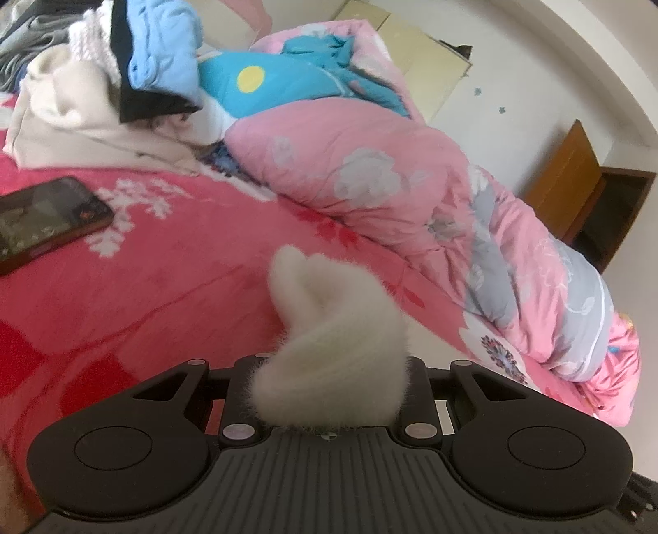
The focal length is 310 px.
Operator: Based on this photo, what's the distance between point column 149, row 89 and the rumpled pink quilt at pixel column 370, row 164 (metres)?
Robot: I'd say 0.323 metres.
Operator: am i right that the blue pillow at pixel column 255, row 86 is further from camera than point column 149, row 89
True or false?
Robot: True.
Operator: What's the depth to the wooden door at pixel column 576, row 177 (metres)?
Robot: Around 1.847 metres.
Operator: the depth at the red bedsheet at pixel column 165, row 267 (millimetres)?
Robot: Estimated at 197 millimetres.
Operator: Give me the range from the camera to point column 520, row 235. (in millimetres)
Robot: It's roughly 556 millimetres from the lens.
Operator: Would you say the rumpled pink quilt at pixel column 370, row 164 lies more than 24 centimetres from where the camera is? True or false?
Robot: True.
